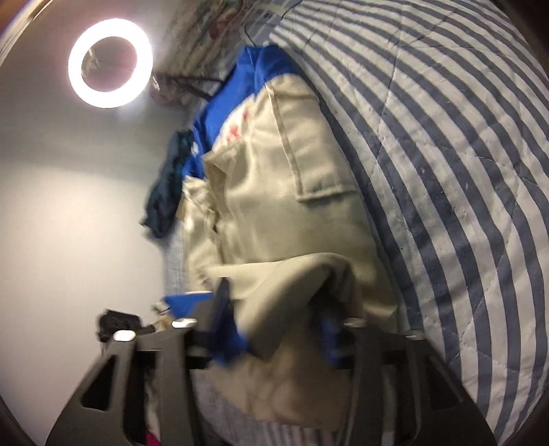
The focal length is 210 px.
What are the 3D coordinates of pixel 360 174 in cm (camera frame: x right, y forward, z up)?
(6.5, 14.0, 3.9)

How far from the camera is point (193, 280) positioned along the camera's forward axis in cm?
28.9

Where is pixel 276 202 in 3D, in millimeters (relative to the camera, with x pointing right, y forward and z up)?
(5, 165, 20)

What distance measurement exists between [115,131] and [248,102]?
83.6cm

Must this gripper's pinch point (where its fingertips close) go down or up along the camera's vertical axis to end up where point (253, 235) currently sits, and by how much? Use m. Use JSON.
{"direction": "up", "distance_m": 0.030}

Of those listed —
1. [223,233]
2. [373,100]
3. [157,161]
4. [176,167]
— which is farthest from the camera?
[157,161]

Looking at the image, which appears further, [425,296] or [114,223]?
[114,223]

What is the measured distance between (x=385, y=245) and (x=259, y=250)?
0.342ft

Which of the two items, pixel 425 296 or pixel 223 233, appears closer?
pixel 425 296

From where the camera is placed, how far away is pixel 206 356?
0.063m

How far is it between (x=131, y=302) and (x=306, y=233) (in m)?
0.635

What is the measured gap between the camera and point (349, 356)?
6.3cm

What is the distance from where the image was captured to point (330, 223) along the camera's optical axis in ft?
0.445

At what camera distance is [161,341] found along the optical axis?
66mm

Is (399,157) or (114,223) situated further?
(114,223)

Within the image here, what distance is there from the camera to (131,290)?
0.542 m

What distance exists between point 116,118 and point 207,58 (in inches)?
20.72

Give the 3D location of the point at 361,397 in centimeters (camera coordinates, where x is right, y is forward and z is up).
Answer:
(2.6, 4.2, -4.9)

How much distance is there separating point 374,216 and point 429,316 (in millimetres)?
76

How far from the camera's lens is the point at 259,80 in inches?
8.15

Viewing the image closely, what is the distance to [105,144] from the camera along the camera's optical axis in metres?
0.643

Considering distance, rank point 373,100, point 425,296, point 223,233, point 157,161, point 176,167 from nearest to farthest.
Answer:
point 425,296
point 373,100
point 223,233
point 176,167
point 157,161

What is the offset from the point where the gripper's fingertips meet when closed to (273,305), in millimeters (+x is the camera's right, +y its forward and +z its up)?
(1, -38, 1)

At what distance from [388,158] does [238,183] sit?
0.446 feet

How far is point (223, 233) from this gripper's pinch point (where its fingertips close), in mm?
135

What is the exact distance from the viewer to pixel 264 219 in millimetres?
176

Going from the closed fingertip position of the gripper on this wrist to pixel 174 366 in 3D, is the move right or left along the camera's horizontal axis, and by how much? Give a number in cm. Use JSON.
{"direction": "left", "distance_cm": 3.2}
